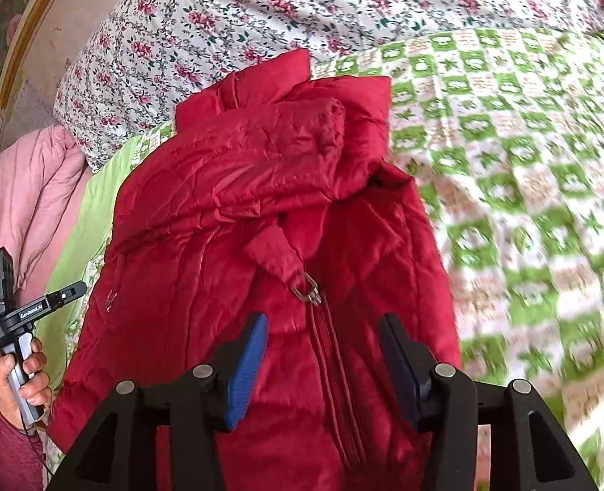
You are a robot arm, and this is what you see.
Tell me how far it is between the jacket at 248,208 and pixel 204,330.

Just about 12.5 centimetres.

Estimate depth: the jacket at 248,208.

27.0 centimetres or so.

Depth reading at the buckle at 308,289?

Somewhere near 20.0 centimetres.

